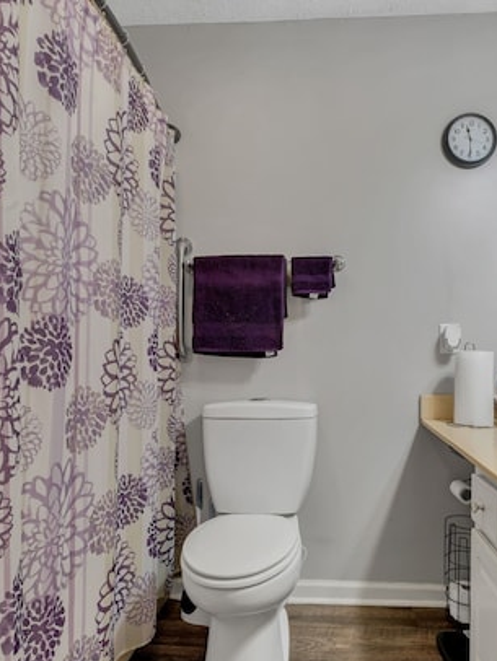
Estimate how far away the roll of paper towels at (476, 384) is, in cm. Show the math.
Endpoints: (473, 349), (473, 427)
True size ≈ 28.7 cm
Apparent size = 427 - 349 = 78 px
Focal length ≈ 460 px
Depth = focal length * true size / apparent size = 460 * 28.7 / 78 = 169.3 cm
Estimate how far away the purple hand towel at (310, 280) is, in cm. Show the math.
Endpoints: (289, 277), (335, 277)
True size ≈ 18.1 cm
Apparent size = 335 - 289 = 46 px
Depth = focal length * true size / apparent size = 460 * 18.1 / 46 = 181.0 cm
